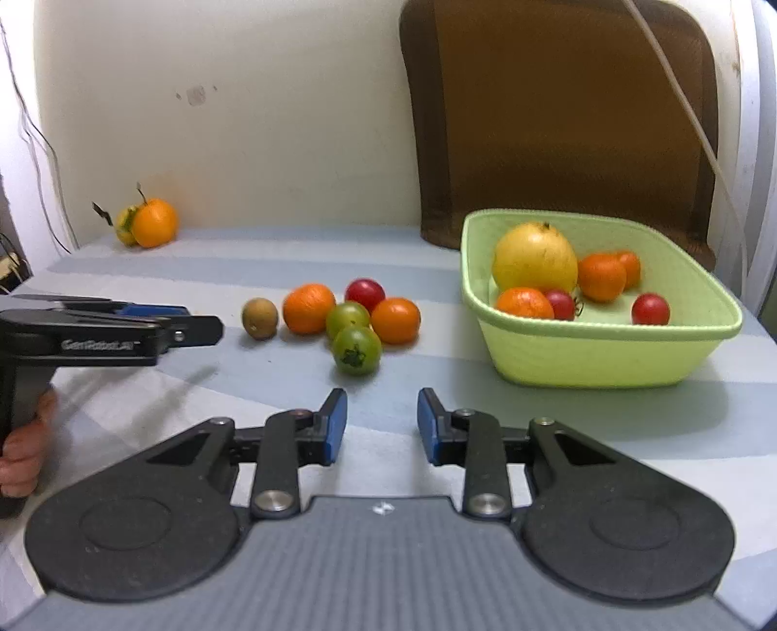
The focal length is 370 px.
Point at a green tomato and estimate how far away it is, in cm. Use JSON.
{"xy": [357, 349], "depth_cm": 18.4}
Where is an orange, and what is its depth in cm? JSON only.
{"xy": [309, 305], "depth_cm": 22.2}
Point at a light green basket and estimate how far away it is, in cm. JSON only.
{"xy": [600, 349], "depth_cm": 14.0}
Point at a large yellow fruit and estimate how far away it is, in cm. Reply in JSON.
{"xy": [535, 257], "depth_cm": 21.0}
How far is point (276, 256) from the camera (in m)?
0.383
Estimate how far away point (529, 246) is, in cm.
21.3
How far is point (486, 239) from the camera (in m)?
0.260
